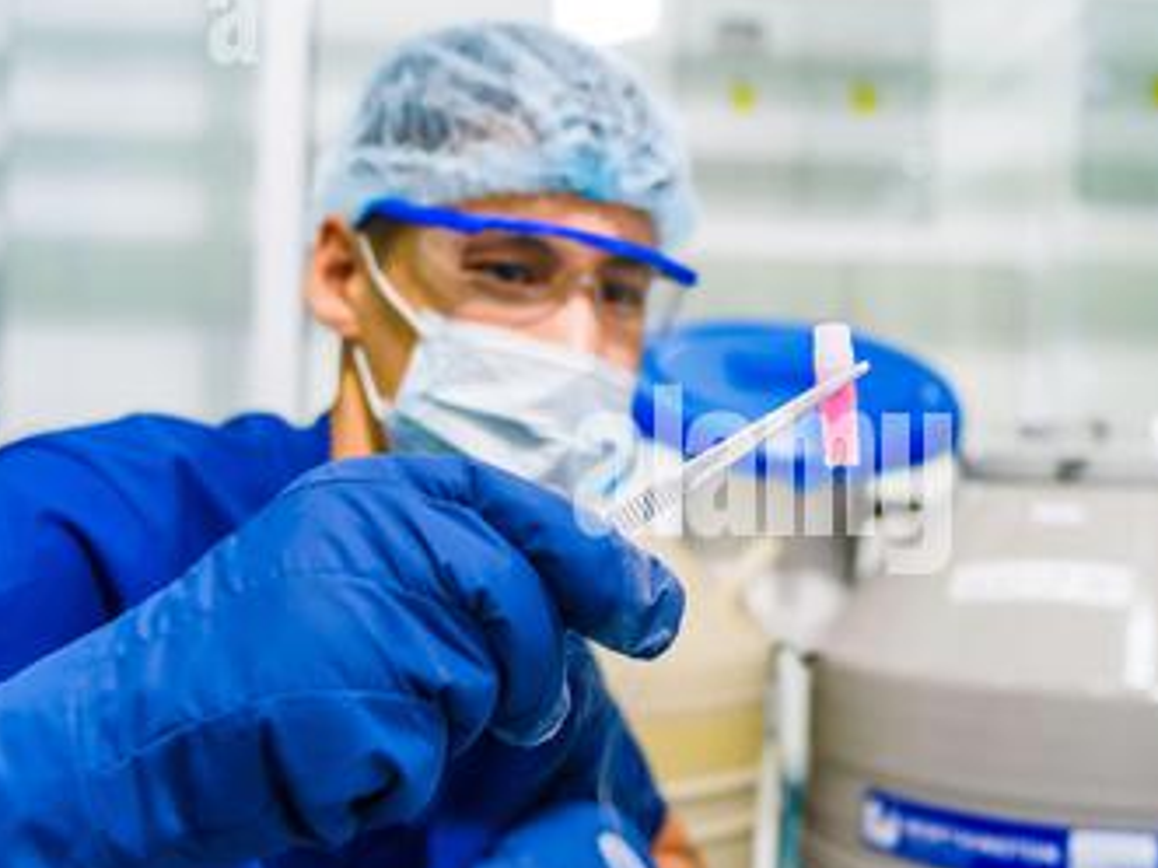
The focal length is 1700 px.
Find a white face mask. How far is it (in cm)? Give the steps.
Position in the image: (509, 400)
Edges: (358, 351), (631, 456)
Size in the image = sqrt((631 - 358)^2 + (456 - 351)^2) = 292 px
Actual size ≈ 17.4 cm
Depth = focal length * actual size / size in the image = 1700 * 17.4 / 292 = 101.3 cm
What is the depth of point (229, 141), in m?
1.338
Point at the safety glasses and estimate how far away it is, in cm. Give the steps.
Position in the image: (551, 267)
Edges: (362, 218), (680, 302)
Size in the image = sqrt((680 - 362)^2 + (302 - 218)^2) = 329 px
Actual size ≈ 20.3 cm
Depth = focal length * actual size / size in the image = 1700 * 20.3 / 329 = 104.9 cm
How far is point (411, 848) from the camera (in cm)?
116.7
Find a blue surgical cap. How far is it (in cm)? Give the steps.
Position in the image: (509, 127)
Edges: (351, 120), (680, 141)
Size in the image = sqrt((680 - 351)^2 + (141 - 120)^2) = 330 px
Actual size ≈ 21.1 cm
Depth = focal length * actual size / size in the image = 1700 * 21.1 / 330 = 108.7 cm
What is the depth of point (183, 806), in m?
0.768
